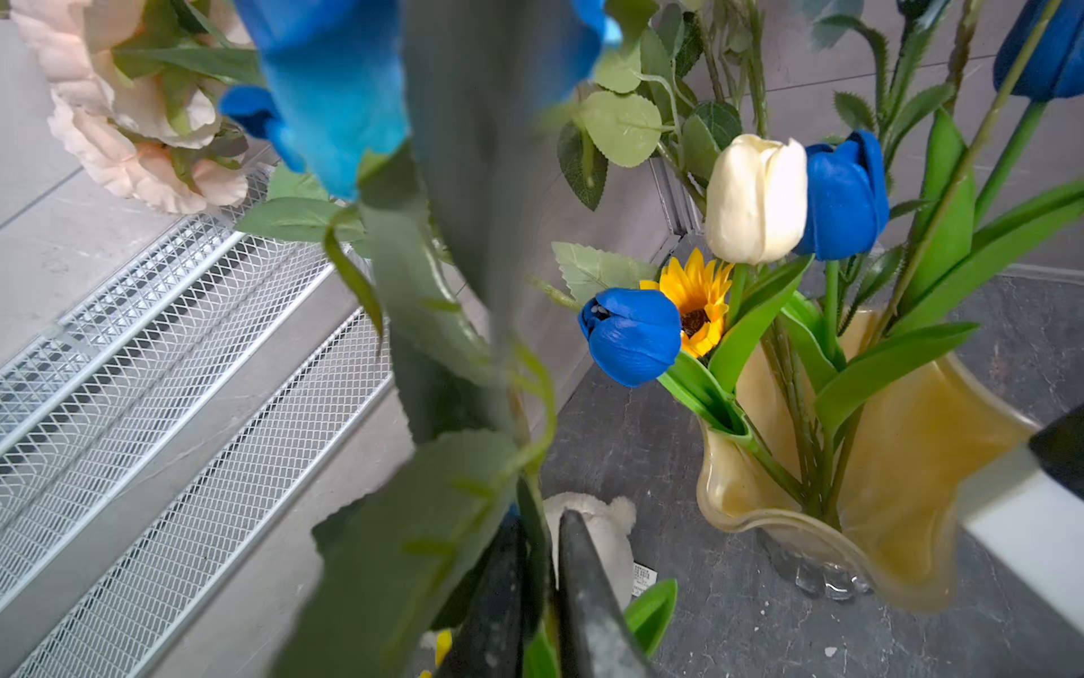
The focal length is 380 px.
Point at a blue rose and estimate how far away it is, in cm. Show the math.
Location: (630, 321)
Edge pixels: (618, 288), (652, 379)
Apparent size = √((652 − 618)² + (379 − 288)²) = 97 px
True size ≈ 3.7 cm
Distance = focal length × true size ÷ apparent size = 380 × 3.7 ÷ 97 = 14.5 cm
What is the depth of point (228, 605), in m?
0.362
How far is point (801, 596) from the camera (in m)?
0.317
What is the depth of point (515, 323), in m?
0.078
